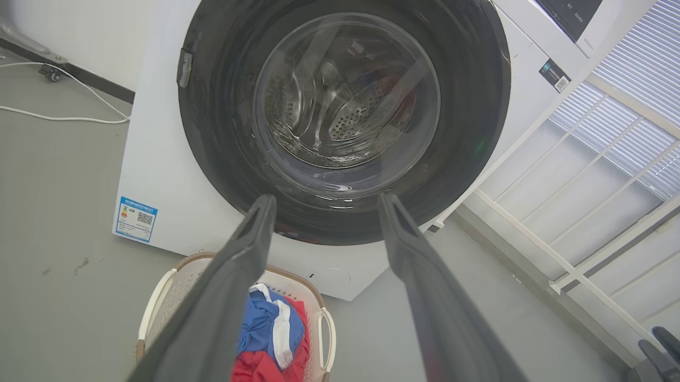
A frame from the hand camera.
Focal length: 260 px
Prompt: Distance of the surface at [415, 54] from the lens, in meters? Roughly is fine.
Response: I'd estimate 0.38 meters.

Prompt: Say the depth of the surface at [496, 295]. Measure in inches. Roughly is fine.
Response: Estimated at 50 inches.

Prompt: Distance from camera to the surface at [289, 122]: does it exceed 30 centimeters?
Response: Yes.

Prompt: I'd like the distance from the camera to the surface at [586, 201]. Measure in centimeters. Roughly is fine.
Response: 151 centimeters.

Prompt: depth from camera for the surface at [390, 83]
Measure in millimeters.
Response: The surface at [390, 83] sits about 428 millimeters away.

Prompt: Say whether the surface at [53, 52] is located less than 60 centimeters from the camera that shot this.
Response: No.

